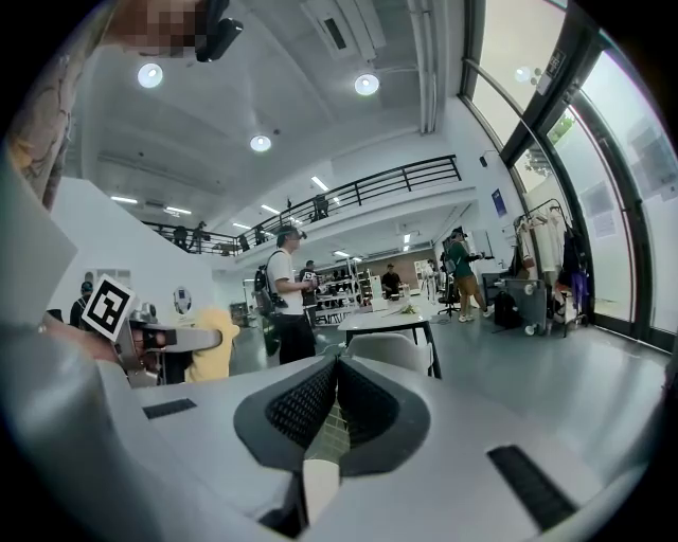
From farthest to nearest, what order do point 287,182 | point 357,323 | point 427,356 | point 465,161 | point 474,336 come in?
1. point 287,182
2. point 465,161
3. point 474,336
4. point 357,323
5. point 427,356

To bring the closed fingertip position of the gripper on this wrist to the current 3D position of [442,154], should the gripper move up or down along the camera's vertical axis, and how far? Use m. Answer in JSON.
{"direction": "up", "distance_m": 3.185}

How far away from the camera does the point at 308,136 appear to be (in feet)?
12.239

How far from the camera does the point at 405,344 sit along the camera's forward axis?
2.091 feet

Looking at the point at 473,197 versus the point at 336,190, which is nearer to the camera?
the point at 473,197

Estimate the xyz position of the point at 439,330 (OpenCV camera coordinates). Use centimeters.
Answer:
(178.2, 103.6, 244.1)

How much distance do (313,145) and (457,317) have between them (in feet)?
19.358

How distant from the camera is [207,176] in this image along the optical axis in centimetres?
429.4

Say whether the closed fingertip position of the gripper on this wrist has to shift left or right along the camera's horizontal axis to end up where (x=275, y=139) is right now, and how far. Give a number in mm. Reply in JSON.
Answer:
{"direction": "left", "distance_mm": 1816}

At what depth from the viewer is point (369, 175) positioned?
3926mm

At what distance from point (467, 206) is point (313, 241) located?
436.8 cm

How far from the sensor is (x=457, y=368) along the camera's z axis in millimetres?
1271

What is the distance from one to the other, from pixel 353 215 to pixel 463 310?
3.238 m

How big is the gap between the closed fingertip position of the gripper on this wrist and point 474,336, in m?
2.765

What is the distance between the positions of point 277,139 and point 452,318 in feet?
21.333

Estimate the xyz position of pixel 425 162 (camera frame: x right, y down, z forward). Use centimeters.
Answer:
(220.7, -278.6, 325.6)

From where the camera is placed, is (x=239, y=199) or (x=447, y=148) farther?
(x=239, y=199)

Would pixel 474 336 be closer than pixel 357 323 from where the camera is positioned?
No

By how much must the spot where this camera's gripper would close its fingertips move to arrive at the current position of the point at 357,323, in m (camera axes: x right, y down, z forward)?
(0.153, 0.334, 1.055)

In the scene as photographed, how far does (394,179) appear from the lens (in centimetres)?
364.1

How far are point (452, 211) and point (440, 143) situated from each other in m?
1.993

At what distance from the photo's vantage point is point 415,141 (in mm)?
3456

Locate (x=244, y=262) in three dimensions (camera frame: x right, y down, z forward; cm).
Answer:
(-331.4, -36.3, 512.9)

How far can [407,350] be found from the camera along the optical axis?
25.23 inches

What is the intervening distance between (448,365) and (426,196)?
3358mm

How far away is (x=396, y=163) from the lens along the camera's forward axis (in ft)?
11.952

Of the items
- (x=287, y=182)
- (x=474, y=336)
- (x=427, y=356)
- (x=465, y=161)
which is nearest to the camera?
(x=427, y=356)
